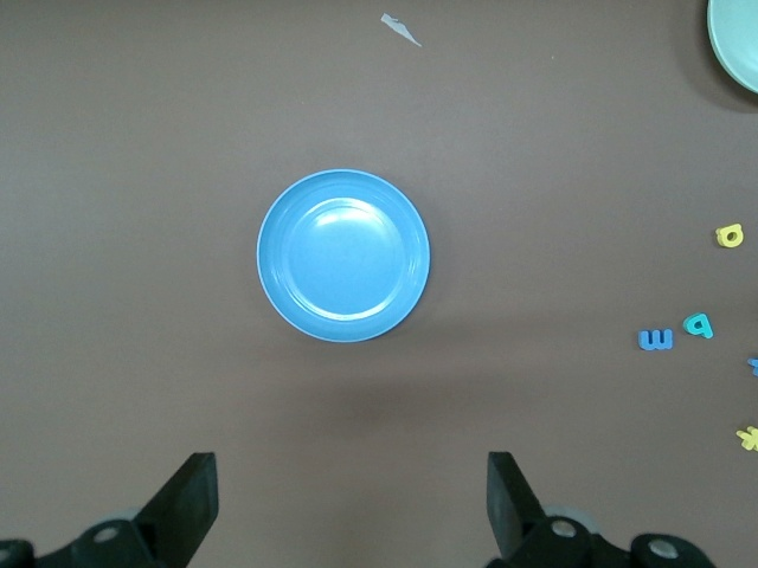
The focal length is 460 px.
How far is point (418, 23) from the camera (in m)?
0.510
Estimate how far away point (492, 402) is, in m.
0.563
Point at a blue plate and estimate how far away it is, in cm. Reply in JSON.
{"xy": [344, 241], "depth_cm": 53.9}
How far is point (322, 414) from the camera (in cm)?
57.2
